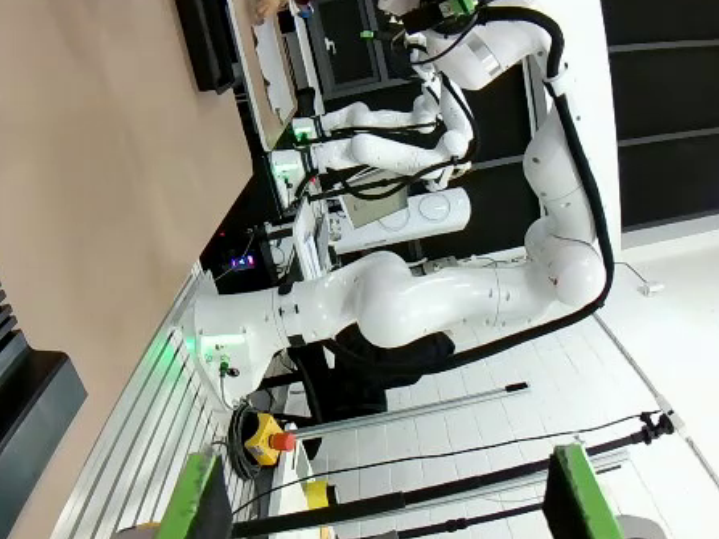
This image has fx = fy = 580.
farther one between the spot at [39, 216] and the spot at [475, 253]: the spot at [475, 253]
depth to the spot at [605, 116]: 4.61 metres
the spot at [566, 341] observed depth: 4.28 metres
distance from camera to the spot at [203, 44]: 0.79 metres
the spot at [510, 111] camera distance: 4.84 metres
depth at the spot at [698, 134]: 4.84 metres
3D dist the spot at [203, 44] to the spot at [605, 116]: 4.59 metres
